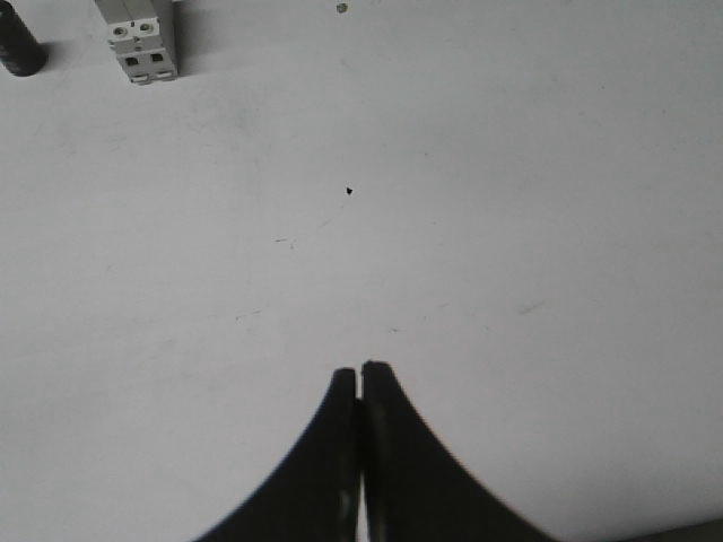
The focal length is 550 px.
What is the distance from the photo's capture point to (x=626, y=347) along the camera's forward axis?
0.33m

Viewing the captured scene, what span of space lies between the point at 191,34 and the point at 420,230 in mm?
244

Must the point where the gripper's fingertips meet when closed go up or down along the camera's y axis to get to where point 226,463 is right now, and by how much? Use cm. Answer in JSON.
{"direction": "down", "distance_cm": 8.0}

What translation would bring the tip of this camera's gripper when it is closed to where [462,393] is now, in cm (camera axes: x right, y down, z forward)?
(5.7, 4.6, 20.4)

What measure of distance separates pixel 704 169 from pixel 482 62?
17.1 cm

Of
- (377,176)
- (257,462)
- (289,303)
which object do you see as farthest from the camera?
(377,176)

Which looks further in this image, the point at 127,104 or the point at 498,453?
the point at 127,104

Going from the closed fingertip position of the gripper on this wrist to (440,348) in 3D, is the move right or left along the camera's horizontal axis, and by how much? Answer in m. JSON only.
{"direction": "right", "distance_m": 0.046}

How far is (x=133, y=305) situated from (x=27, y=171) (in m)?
0.13

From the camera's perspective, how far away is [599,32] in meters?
0.43

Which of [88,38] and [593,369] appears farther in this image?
[88,38]

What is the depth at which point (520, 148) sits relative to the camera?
39.1 cm

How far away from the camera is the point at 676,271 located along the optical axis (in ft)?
1.15

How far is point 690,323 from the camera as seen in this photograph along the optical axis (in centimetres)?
33.6

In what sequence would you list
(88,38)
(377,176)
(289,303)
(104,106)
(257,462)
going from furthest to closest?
(88,38) > (104,106) > (377,176) > (289,303) > (257,462)

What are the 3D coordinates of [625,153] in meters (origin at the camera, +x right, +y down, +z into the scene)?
(0.185, -0.073, 0.388)

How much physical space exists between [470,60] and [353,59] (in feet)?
0.29

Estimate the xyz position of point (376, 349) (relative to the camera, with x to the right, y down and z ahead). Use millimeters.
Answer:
(11, 55, 331)

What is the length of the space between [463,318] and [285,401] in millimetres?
117

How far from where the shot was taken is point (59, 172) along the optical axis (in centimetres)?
38.5

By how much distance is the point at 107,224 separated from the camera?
36.9cm

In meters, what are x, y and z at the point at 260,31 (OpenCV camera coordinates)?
(-0.076, -0.178, 0.439)

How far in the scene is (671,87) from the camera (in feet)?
1.35

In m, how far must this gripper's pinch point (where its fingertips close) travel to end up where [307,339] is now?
0.22

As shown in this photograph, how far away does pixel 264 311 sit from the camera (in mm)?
342

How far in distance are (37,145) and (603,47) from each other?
42.2cm

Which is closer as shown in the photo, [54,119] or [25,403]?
[25,403]
